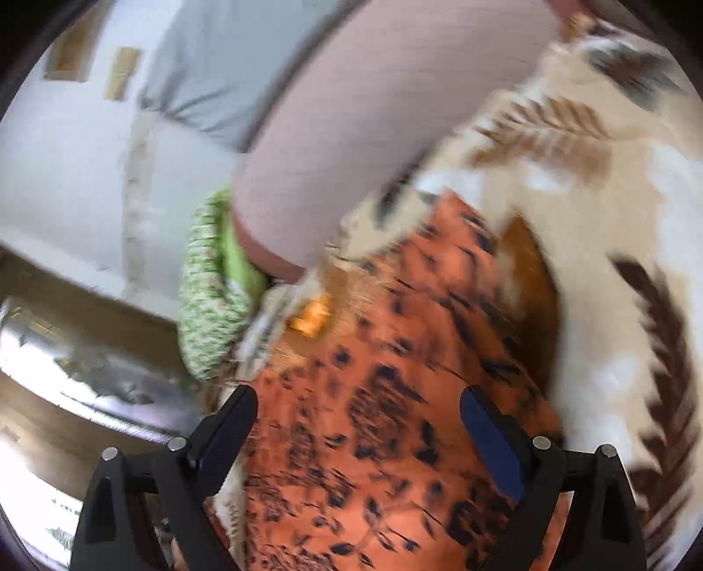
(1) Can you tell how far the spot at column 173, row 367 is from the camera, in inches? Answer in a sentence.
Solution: The spot at column 173, row 367 appears at a camera distance of 40.8 inches.
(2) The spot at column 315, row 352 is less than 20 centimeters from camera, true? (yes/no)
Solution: No.
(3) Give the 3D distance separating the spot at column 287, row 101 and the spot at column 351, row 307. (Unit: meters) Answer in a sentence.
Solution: The spot at column 287, row 101 and the spot at column 351, row 307 are 0.336 meters apart.
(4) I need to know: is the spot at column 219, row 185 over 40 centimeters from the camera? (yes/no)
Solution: Yes.
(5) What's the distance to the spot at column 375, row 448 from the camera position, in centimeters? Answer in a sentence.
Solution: The spot at column 375, row 448 appears at a camera distance of 18.7 centimeters.
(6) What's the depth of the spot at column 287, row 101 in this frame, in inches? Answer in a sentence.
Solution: The spot at column 287, row 101 has a depth from the camera of 12.5 inches.
